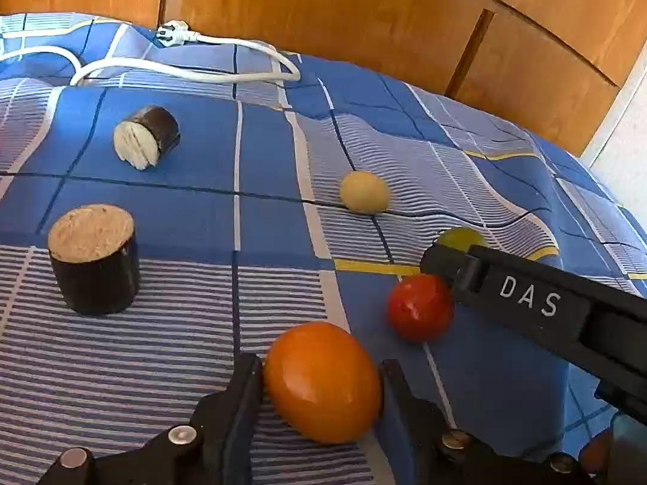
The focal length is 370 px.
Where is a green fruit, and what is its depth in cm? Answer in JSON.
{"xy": [460, 237], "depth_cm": 17.9}
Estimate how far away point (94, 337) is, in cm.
11.1
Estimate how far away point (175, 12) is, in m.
0.313
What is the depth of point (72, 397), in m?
0.093
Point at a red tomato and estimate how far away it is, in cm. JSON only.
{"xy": [420, 307], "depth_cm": 14.2}
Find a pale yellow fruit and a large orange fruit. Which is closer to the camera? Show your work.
Pale yellow fruit: pixel (364, 192), depth ≈ 19.7 cm
Large orange fruit: pixel (322, 382), depth ≈ 10.3 cm
Compare the depths: 10.3 < 19.7
Answer: large orange fruit
